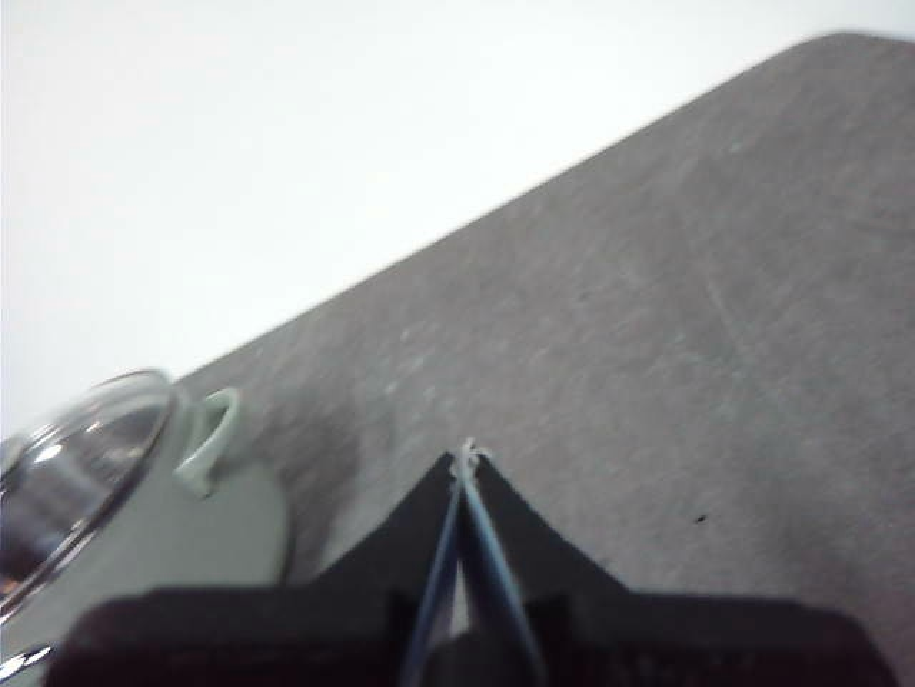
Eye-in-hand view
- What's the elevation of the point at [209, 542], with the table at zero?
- It's 7.9 cm up.
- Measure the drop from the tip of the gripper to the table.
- The drop is 19.5 cm.
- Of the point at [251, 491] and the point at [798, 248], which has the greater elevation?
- The point at [251, 491] is higher.
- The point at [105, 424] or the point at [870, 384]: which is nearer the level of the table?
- The point at [870, 384] is lower.
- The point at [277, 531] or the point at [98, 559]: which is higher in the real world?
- The point at [98, 559] is higher.
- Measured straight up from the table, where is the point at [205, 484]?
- Its height is 10.3 cm.
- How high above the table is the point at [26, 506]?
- It's 11.8 cm up.
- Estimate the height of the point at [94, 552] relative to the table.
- Its height is 12.6 cm.
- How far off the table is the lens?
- It's 27.7 cm up.
